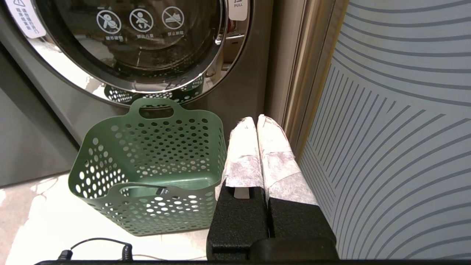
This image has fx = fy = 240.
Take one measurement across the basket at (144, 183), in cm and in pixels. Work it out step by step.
Physical size ≈ 40.8 cm
Edge pixels: (130, 233), (169, 99)
Size in the image = √((169 − 130)² + (233 − 99)²) = 140 px
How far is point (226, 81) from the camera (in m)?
0.73
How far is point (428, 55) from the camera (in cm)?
19.7
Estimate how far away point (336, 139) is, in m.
0.36
